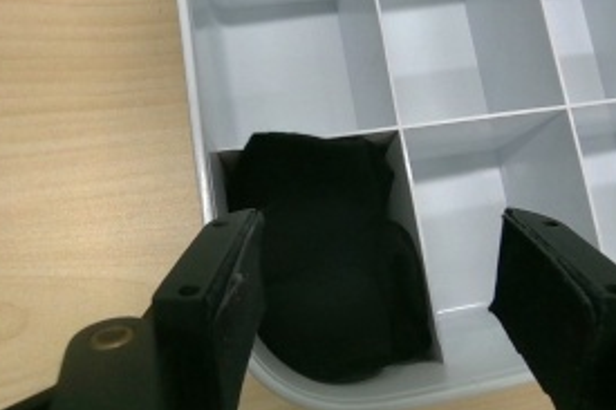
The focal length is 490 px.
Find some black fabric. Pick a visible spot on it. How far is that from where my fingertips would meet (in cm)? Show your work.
Where the fingertips would meet: at (378, 243), depth ~ 11.2 cm
Black fabric: at (346, 325), depth ~ 14.2 cm
Forward = object depth - fingertip depth = 14.2 - 11.2 = 3.0 cm
Right of the fingertips ~ -0.6 cm
Down from the fingertips ~ 2.6 cm
Total distance = sqrt(forward**2 + right**2 + down**2) = sqrt(3.0**2 + (-0.6)**2 + 2.6**2) = 4.0 cm
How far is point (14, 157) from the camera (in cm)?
19.2
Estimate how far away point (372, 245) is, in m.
0.15
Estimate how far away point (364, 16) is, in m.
0.18
